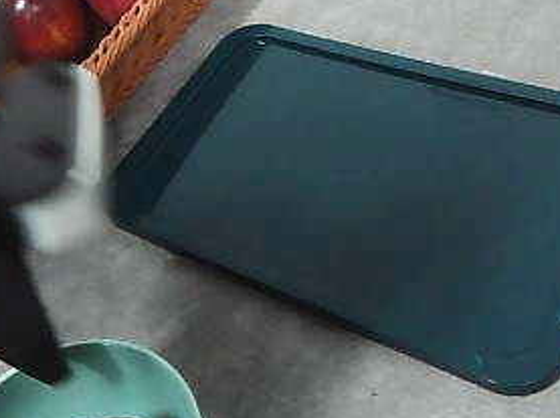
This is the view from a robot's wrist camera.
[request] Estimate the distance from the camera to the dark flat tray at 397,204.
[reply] 0.467 metres
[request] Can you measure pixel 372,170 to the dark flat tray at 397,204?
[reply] 0.027 metres
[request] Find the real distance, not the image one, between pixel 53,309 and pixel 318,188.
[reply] 0.154 metres
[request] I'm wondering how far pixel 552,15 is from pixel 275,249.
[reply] 0.214 metres
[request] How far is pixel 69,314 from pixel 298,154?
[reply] 0.149 metres
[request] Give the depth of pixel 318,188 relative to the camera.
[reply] 0.485 metres
